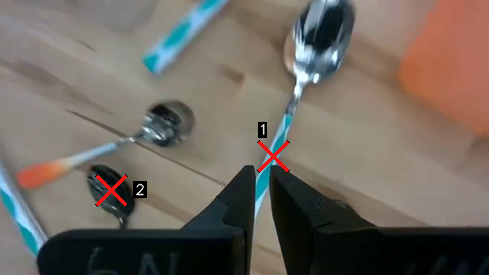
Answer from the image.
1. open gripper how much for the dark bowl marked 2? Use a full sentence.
The dark bowl marked 2 is roughly 0.027 meters across.
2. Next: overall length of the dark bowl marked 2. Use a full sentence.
Measured along its longest side, the dark bowl marked 2 is about 0.049 meters.
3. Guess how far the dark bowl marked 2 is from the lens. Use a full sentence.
Along the camera's viewing axis, the dark bowl marked 2 is 0.192 meters out.
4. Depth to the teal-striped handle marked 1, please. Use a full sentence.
Measured from the camera, the teal-striped handle marked 1 is 0.192 meters away.
